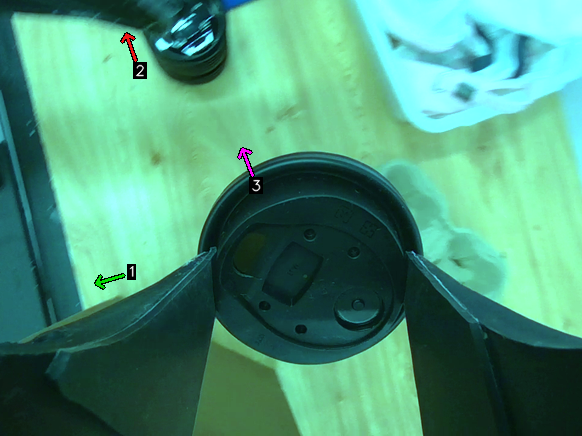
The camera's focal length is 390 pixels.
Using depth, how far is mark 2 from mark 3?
19.4 centimetres

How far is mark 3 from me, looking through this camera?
49.1 centimetres

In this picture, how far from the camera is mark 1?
45.5 centimetres

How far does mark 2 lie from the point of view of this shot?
47.6 centimetres

